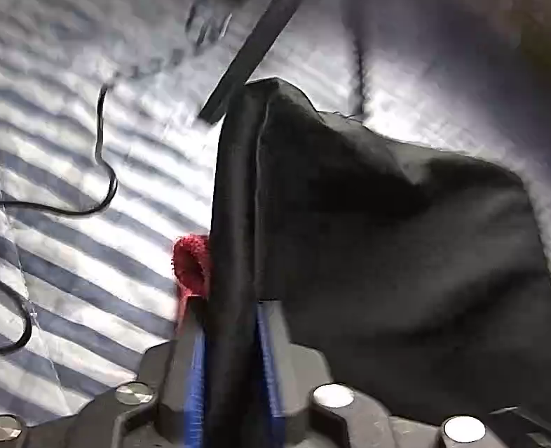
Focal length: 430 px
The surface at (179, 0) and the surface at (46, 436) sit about 0.370 metres from each other.
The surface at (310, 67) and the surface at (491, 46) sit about 0.673 metres from each other.
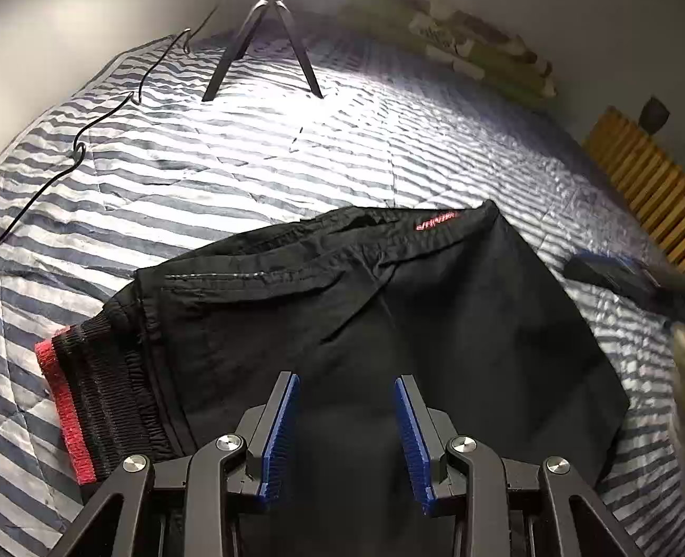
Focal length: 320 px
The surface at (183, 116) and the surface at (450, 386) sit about 0.343 metres from each other.
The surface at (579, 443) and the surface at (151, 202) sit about 0.356 metres from each other.
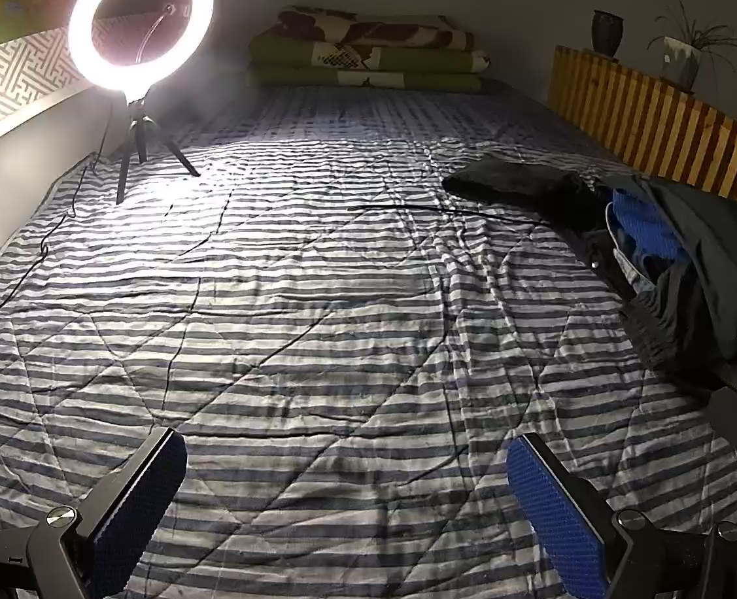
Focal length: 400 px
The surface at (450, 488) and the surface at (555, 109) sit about 1.659 metres from each other.
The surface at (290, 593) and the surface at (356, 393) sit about 0.196 metres from each other.
